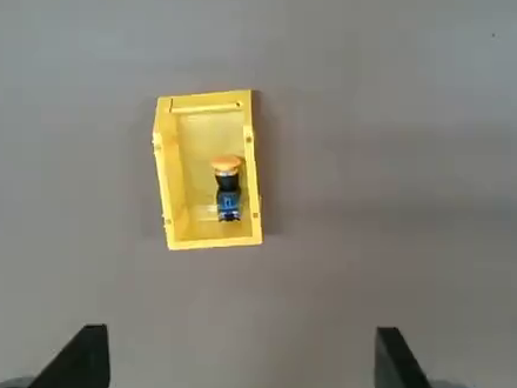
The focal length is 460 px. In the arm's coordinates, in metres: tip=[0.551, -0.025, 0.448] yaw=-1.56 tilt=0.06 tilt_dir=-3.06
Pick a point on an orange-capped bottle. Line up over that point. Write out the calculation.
Orange-capped bottle: pixel (228, 188)
Where the gripper would land: (266, 159)
Offset right in the image ≈ -0.048 m
Offset up in the image ≈ -0.031 m
Image right, in the arm's axes = (cos(yaw), sin(yaw)) = (cos(-1.56), sin(-1.56)) = (0.011, -1.000)
Image up, in the arm's axes = (-sin(yaw), cos(yaw)) = (1.000, 0.011)
Move = offset right * image right + offset up * image up = -0.048 * (0.011, -1.000) + (-0.031) * (1.000, 0.011) = (-0.032, 0.048) m
New position = tip + move = (0.551, -0.025) + (-0.032, 0.048) = (0.519, 0.023) m
Length of the move = sqrt((-0.032)^2 + 0.048^2) = 0.058 m
Lined up to begin with (within 0.02 m)? 0.058 >= 0.02, so no
